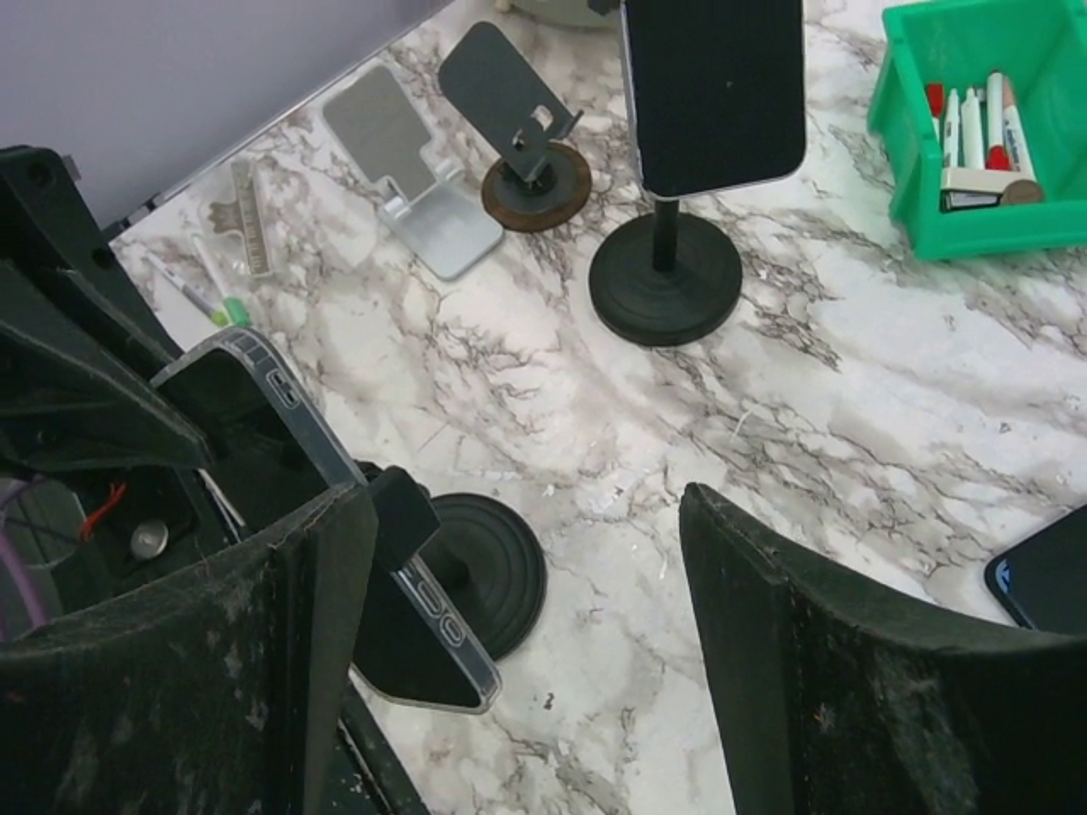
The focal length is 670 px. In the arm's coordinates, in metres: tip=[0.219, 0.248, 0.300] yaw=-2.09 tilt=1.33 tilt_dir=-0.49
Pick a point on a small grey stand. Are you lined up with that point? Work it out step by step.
Small grey stand: pixel (376, 123)
Where the gripper would land, going straight down: (621, 651)
Error right in the image ≈ -0.150 m
Error up in the image ≈ 0.361 m
Image right, in the arm's axes = (cos(yaw), sin(yaw)) = (cos(-2.09), sin(-2.09)) = (-0.496, -0.868)
Image up, in the arm's axes = (-sin(yaw), cos(yaw)) = (0.868, -0.496)
Move = error right * image right + error up * image up = -0.150 * (-0.496, -0.868) + 0.361 * (0.868, -0.496) = (0.388, -0.049) m
New position = tip + move = (0.219, 0.248) + (0.388, -0.049) = (0.607, 0.199) m
Length of the move = sqrt(0.388^2 + (-0.049)^2) = 0.391 m
Lined up (within 0.02 m)? 0.391 >= 0.02, so no
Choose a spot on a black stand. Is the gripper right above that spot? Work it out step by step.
Black stand: pixel (666, 272)
Where the gripper would land, going straight down: (621, 651)
Error right in the image ≈ 0.051 m
Error up in the image ≈ 0.254 m
Image right, in the arm's axes = (cos(yaw), sin(yaw)) = (cos(-2.09), sin(-2.09)) = (-0.496, -0.868)
Image up, in the arm's axes = (-sin(yaw), cos(yaw)) = (0.868, -0.496)
Move = error right * image right + error up * image up = 0.051 * (-0.496, -0.868) + 0.254 * (0.868, -0.496) = (0.195, -0.170) m
New position = tip + move = (0.219, 0.248) + (0.195, -0.170) = (0.414, 0.078) m
Length of the move = sqrt(0.195^2 + (-0.170)^2) = 0.259 m
Lined up (within 0.02 m)? 0.259 >= 0.02, so no
